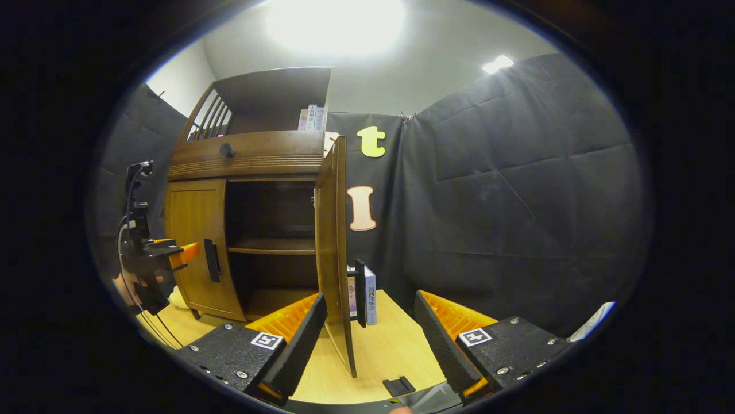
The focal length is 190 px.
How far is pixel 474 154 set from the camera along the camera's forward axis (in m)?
0.673

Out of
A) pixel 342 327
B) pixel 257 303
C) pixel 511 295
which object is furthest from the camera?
pixel 257 303

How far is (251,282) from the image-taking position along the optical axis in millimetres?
712

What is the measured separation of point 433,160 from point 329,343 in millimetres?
1050

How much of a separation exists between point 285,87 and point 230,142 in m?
0.458

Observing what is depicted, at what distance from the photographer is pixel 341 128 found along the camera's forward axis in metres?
1.220

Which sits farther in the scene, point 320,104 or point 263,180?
point 320,104

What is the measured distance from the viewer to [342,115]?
4.065 feet

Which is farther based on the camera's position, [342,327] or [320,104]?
[320,104]

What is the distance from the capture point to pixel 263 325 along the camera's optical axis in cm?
7.9

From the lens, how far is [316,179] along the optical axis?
0.470 meters

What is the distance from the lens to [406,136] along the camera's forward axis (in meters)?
1.222

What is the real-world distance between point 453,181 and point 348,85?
1277mm

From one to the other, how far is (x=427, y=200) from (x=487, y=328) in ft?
2.977

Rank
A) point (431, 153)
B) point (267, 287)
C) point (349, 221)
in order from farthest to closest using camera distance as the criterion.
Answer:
point (349, 221)
point (431, 153)
point (267, 287)

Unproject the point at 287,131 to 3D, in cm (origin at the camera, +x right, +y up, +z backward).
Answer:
(-24.0, 26.8, -46.3)

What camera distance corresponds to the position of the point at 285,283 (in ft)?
2.559

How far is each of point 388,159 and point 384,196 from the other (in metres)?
0.306

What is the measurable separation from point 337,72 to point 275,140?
139.7 centimetres

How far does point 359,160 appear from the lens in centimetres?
122.0

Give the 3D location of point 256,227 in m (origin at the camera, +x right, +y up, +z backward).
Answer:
(-0.513, -0.086, -0.734)

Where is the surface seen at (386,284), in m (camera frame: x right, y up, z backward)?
(0.122, -0.575, -1.181)

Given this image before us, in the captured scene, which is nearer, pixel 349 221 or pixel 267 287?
pixel 267 287
